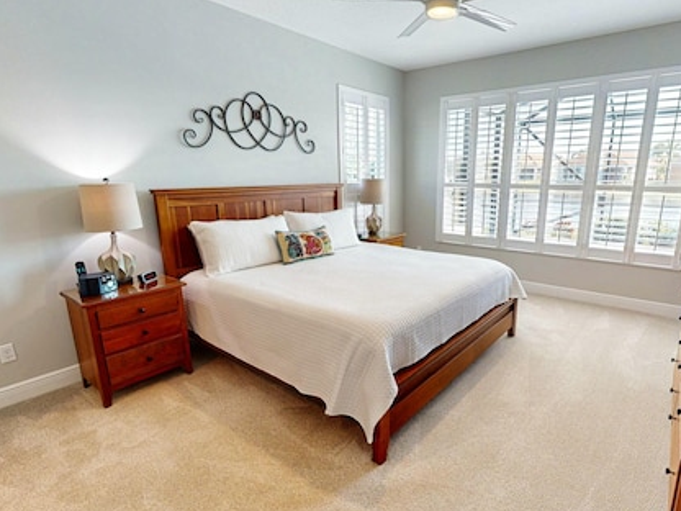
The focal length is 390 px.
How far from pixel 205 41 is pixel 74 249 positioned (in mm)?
1834

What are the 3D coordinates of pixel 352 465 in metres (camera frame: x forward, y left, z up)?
(1.90, -0.07, -1.03)

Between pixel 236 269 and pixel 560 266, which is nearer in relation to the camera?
pixel 236 269

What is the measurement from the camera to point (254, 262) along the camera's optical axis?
3.16 metres

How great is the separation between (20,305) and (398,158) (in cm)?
407

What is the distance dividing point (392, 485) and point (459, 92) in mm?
4282

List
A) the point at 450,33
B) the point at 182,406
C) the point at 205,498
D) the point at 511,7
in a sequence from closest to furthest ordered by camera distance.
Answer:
the point at 205,498 < the point at 182,406 < the point at 511,7 < the point at 450,33

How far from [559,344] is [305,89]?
3327 mm

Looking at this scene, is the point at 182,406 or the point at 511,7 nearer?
the point at 182,406

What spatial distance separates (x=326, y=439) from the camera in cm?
210

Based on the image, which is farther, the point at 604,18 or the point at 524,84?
the point at 524,84

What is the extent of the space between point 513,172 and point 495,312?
6.96 feet

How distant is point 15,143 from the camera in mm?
2553

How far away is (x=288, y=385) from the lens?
2.46m

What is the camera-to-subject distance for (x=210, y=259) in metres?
3.01

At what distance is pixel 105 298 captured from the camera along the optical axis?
2.47 metres

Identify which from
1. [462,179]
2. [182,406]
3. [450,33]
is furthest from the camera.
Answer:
[462,179]

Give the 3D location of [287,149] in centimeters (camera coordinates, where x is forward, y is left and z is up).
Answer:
(395, 49, 103)

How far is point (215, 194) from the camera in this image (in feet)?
11.1

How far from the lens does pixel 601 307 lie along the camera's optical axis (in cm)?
375

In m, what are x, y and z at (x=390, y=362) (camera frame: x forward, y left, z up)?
(1.87, -0.25, -0.52)

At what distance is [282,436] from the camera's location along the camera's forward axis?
7.06ft

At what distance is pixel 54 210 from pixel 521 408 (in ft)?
10.3
